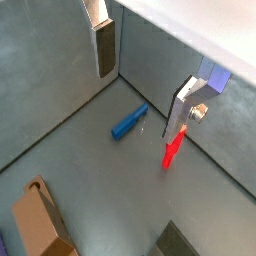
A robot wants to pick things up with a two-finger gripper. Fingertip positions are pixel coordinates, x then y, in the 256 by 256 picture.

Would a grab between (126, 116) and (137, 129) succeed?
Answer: Yes

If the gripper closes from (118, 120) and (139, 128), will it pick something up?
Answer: Yes

